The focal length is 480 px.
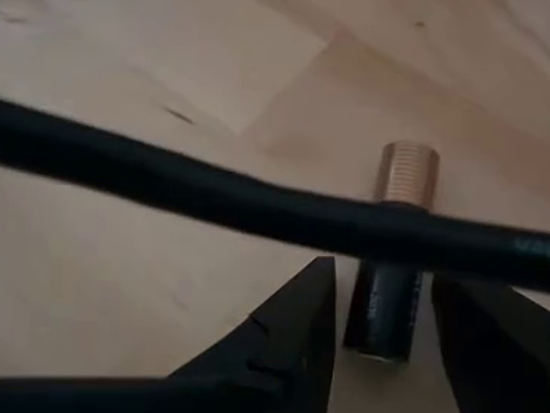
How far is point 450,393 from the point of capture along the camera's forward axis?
0.098 metres

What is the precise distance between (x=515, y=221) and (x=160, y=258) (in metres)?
0.087

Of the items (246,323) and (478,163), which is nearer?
(246,323)

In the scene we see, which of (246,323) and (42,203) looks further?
(42,203)

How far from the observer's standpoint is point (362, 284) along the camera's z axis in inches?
4.04

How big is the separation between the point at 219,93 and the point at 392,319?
0.268 ft

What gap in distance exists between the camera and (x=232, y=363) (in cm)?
6.2

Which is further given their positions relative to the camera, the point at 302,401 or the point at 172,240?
the point at 172,240

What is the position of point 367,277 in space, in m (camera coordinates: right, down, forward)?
(0.020, 0.015, 0.102)

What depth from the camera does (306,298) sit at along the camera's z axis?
8.3 centimetres

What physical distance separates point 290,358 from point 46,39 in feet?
0.483

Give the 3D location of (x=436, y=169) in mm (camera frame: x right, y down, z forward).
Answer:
(38, -9, 109)

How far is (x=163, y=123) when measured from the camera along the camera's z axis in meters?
0.141

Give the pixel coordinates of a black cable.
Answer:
[158, 176]

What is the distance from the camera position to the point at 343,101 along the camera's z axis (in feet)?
0.433

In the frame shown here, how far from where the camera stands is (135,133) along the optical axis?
5.57 inches

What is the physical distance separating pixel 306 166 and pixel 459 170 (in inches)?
1.55

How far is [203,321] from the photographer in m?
0.115
